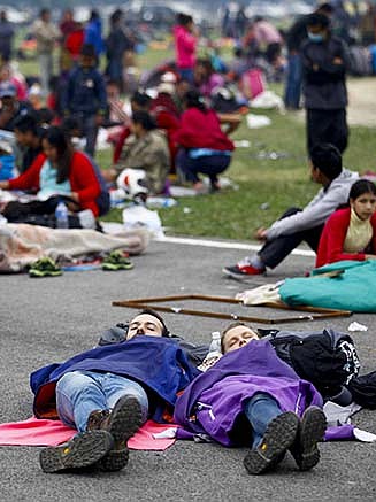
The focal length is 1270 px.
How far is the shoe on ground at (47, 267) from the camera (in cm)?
1125.8
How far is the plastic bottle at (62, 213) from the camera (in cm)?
1248.0
